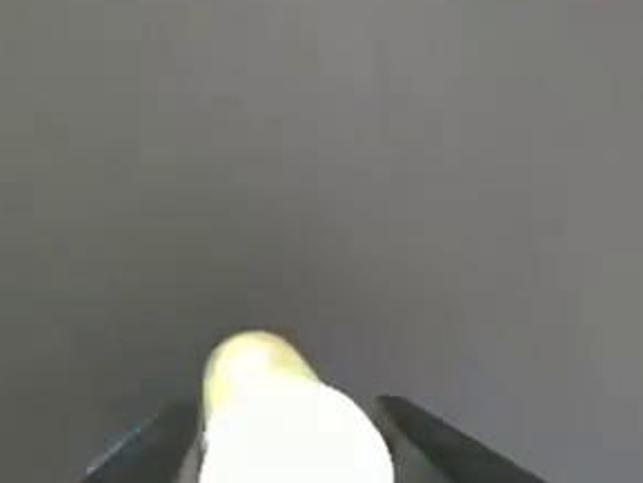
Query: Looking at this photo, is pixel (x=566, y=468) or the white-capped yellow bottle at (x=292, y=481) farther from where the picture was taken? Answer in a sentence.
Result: Pixel (x=566, y=468) is deeper.
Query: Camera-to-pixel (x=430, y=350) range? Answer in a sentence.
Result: Its depth is about 17.1 cm.
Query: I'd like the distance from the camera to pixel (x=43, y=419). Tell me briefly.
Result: Close to 16.1 cm.
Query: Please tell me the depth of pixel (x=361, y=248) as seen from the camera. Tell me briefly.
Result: Somewhere near 16.9 cm.
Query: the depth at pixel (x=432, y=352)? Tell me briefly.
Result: Close to 17.1 cm.
